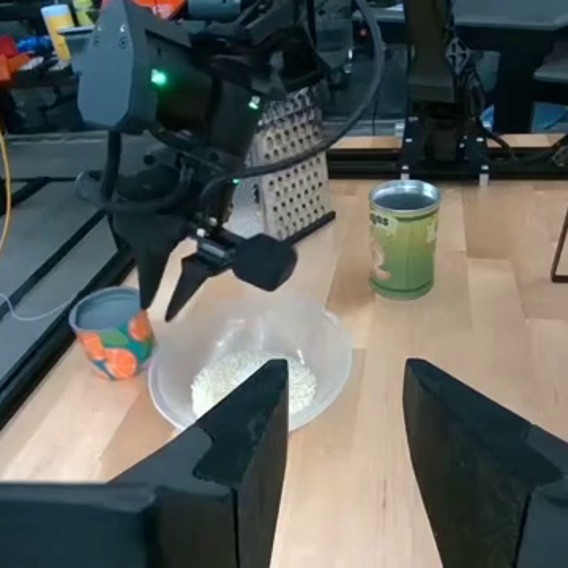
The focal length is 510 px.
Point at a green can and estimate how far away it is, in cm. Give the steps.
Location: (406, 199)
Endpoints: (404, 180), (404, 298)
Size in the image = 298 - 180 = 118 px
Physical size: about 11.6 cm
Depth = focal length * physical size / size in the image = 510 * 11.6 / 118 = 50.1 cm
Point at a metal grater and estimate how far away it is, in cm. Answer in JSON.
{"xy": [280, 199], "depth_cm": 58.6}
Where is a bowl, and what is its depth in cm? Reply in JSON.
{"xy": [283, 324], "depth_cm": 45.5}
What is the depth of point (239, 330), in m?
0.463
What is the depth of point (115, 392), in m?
0.445
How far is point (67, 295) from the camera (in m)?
2.151
